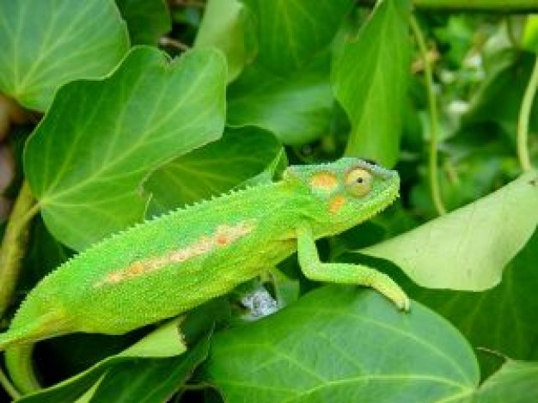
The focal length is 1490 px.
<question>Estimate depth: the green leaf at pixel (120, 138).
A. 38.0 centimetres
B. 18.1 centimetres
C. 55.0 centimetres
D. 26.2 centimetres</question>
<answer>D</answer>
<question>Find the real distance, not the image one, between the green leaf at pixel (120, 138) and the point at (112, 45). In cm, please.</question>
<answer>2.0 centimetres</answer>
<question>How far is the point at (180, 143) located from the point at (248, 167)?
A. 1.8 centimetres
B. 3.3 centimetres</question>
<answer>A</answer>
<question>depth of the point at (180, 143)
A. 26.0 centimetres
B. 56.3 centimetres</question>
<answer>A</answer>
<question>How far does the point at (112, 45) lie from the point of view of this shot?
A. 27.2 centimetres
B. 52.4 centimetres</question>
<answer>A</answer>
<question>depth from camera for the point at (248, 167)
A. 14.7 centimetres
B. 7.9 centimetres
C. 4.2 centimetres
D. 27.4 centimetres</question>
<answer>D</answer>
